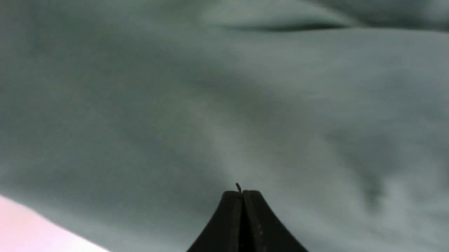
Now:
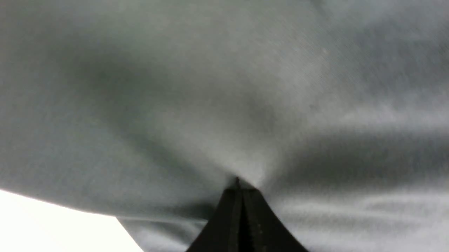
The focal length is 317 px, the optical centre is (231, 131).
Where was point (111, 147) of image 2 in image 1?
out of view
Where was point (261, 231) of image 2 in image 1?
on the gripper
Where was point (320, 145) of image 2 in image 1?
out of view
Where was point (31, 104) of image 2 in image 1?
out of view
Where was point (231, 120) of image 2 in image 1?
out of view
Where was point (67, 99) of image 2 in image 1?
out of view
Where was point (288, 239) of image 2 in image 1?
on the gripper
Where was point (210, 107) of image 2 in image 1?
out of view
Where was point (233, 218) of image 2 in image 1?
on the gripper
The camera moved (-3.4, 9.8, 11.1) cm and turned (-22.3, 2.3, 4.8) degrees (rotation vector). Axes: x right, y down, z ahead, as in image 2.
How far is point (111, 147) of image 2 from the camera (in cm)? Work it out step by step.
Match in image 1: out of view, so can't triangulate
Estimated depth ≈ 12.1 cm
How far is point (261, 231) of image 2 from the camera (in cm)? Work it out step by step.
Match in image 1: it moves with the camera, so can't triangulate
Estimated depth ≈ 8.6 cm
